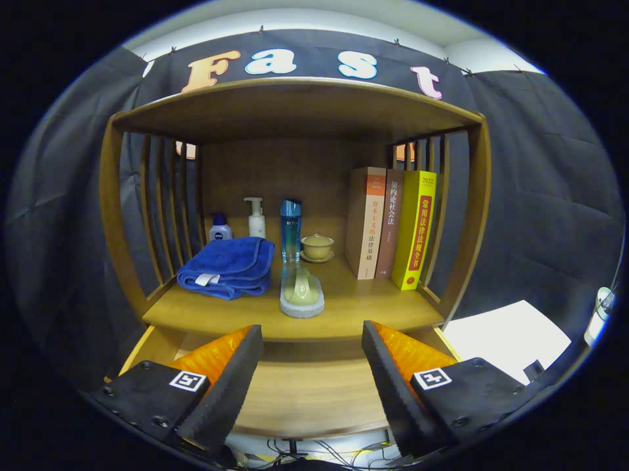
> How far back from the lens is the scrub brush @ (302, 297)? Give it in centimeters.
I'd say 33.7 centimeters.
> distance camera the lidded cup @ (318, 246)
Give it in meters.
0.531 meters or so.
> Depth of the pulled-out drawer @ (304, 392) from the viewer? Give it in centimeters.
Estimated at 27.5 centimeters.
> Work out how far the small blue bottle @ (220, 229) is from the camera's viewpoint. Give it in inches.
About 21.3 inches.
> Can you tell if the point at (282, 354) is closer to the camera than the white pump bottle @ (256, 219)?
Yes.
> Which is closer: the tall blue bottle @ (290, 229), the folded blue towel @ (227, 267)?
Closer: the folded blue towel
